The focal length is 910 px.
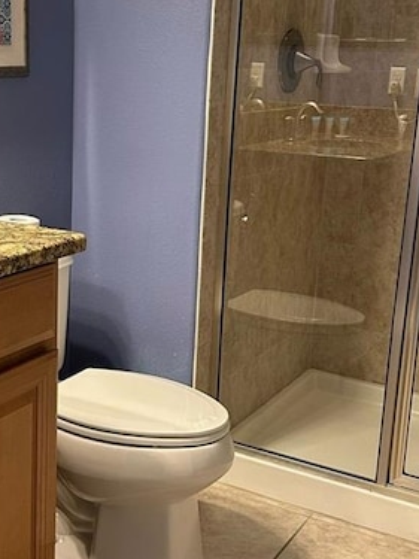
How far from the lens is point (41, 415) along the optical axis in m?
1.68

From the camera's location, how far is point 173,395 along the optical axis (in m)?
2.23

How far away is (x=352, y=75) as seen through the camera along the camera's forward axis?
2.81m

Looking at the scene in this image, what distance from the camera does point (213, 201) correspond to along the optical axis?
8.50ft

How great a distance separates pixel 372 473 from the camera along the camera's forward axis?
104 inches

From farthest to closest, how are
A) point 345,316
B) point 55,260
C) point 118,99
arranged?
point 345,316 → point 118,99 → point 55,260

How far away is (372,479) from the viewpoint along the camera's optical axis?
2.63 meters

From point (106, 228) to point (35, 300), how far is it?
3.57 feet

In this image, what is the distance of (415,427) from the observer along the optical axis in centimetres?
278

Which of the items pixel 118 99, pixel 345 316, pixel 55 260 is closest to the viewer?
pixel 55 260

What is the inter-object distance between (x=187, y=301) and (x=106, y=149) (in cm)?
50

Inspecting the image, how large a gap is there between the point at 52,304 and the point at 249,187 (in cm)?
119

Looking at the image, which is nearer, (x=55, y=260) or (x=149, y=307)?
(x=55, y=260)

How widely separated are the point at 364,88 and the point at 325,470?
1142mm

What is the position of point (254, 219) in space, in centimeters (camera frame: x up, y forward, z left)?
(18, 280, -13)

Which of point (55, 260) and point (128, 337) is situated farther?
point (128, 337)

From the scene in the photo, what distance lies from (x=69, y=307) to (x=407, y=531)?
116cm

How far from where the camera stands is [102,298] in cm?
274

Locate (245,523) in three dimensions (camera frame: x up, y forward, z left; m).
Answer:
(-0.68, 2.54, -0.10)

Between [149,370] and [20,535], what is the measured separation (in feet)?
3.50

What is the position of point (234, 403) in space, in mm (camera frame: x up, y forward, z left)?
(-386, 2856, -77)

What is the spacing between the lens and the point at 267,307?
2963mm
